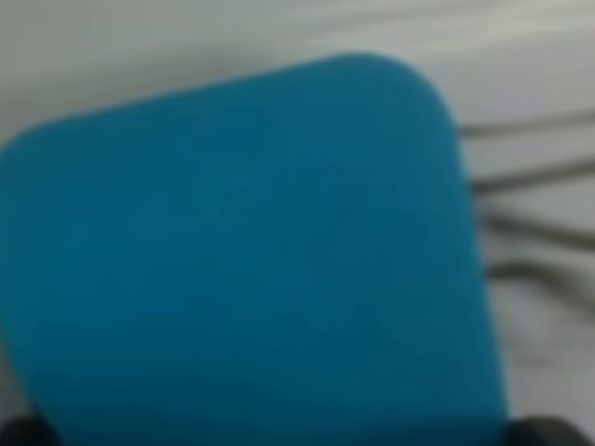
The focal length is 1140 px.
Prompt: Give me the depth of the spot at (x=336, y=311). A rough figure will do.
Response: about 11cm

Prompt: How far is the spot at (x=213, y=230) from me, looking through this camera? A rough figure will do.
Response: about 11cm

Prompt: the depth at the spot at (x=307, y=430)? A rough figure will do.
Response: about 11cm

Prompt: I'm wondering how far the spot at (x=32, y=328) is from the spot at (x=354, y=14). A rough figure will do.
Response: about 5cm

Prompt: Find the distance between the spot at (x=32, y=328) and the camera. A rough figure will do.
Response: about 11cm

